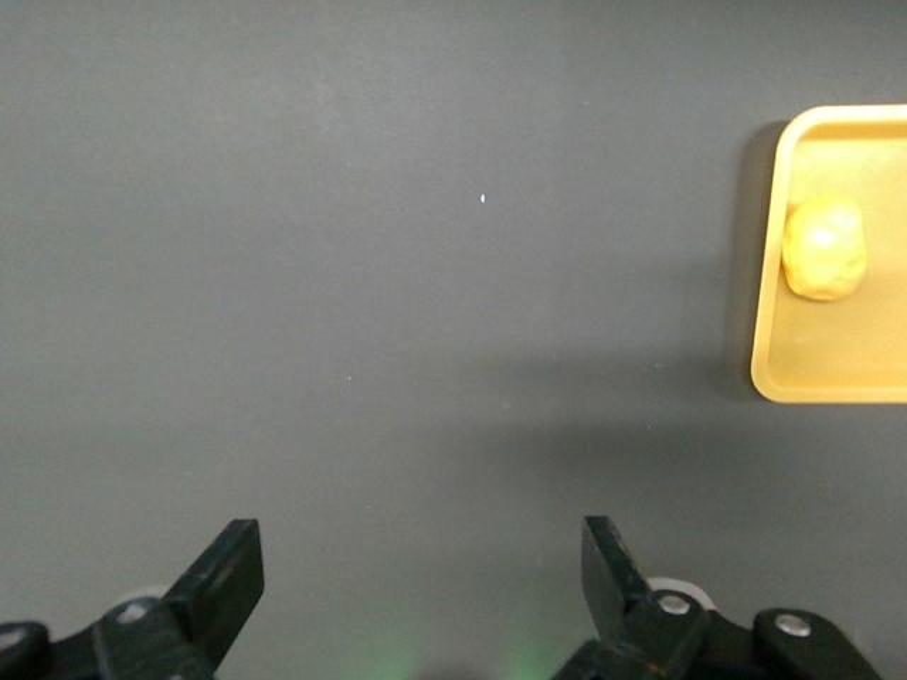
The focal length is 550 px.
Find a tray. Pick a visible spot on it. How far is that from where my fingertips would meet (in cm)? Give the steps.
Where the fingertips would meet: pixel (423, 553), depth ≈ 16.4 cm
Tray: pixel (839, 350), depth ≈ 53.3 cm
Ahead = object depth − fingertip depth = 53.3 − 16.4 = 36.9 cm
Right of the fingertips ≈ 38.4 cm
Down from the fingertips ≈ -5.8 cm
Straight-line distance = √(ahead² + right² + down²) = √(36.9² + 38.4² + (-5.8)²) = 53.6 cm
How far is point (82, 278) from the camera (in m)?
0.54
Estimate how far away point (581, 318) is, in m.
0.54
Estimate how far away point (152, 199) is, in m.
0.52
